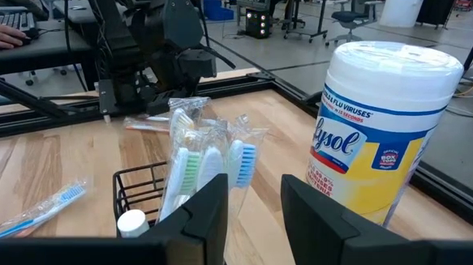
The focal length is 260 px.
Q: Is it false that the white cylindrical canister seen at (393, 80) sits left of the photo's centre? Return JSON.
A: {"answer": "yes"}
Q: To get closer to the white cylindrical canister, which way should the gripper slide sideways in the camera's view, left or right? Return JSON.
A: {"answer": "right"}
